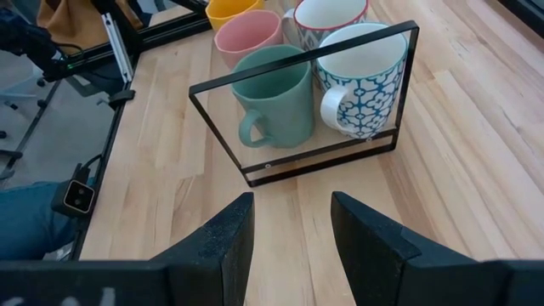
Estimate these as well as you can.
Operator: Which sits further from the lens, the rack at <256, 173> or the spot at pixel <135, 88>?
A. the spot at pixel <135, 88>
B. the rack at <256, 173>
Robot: A
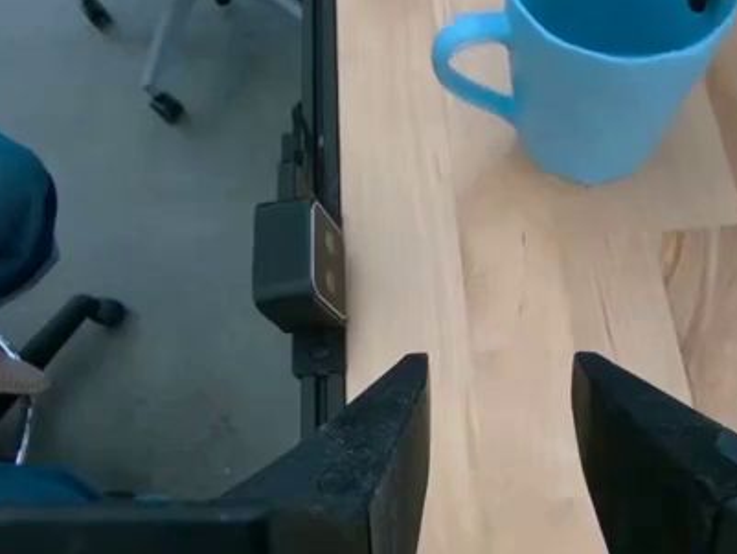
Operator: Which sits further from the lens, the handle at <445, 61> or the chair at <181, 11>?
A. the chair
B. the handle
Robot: A
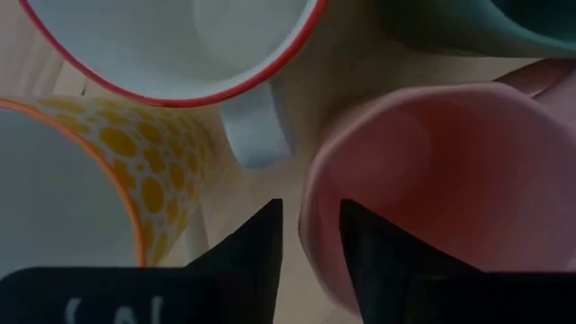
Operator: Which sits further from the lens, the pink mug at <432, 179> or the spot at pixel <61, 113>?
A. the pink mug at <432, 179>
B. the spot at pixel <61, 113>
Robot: A
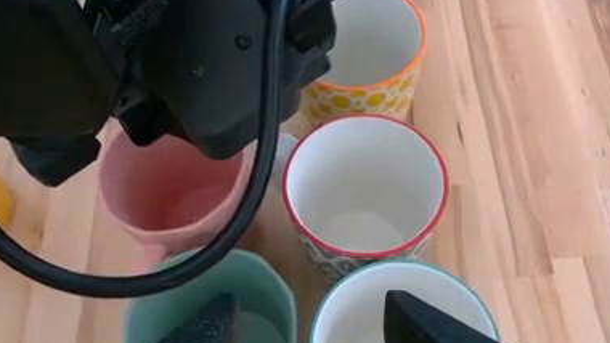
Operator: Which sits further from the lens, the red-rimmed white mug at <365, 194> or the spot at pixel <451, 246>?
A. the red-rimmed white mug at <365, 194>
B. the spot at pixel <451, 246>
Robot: B
